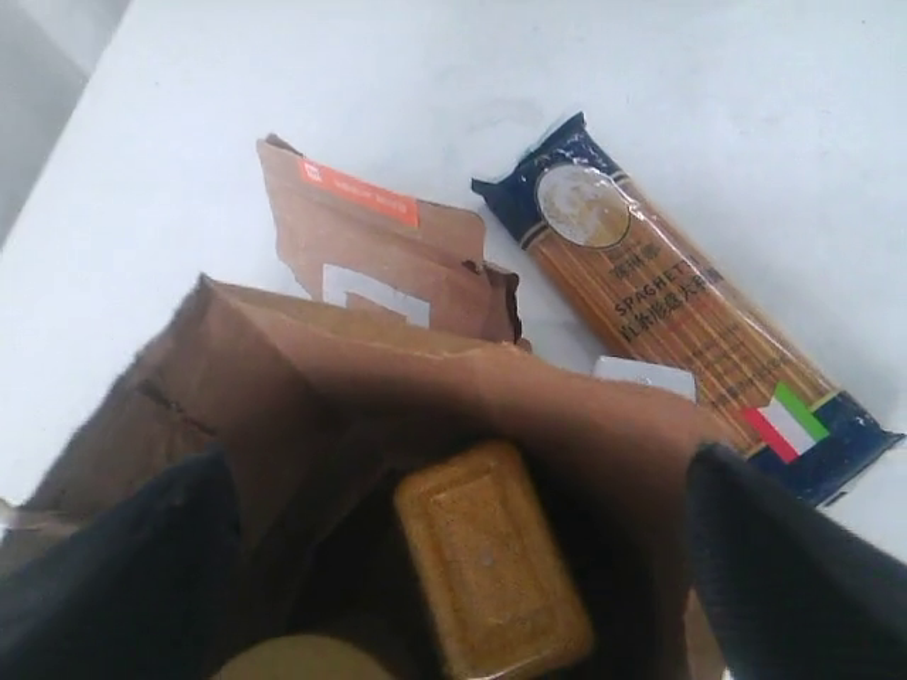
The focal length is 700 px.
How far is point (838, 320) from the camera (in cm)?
42.6
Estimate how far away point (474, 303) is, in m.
0.34
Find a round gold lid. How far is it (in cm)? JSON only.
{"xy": [299, 659], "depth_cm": 24.2}
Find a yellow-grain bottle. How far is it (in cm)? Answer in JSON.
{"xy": [489, 560], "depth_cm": 25.1}
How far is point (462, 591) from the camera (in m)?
0.25
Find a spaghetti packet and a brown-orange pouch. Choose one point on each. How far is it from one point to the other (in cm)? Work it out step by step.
Spaghetti packet: pixel (680, 303), depth ≈ 42.0 cm
Brown-orange pouch: pixel (384, 261), depth ≈ 34.6 cm
Difference in the image plane ≈ 17.2 cm
Depth difference = 42.0 − 34.6 = 7.4 cm
Straight-line distance = √(difference in the image plane² + depth difference²) = √(17.2² + 7.4²) = 18.7 cm
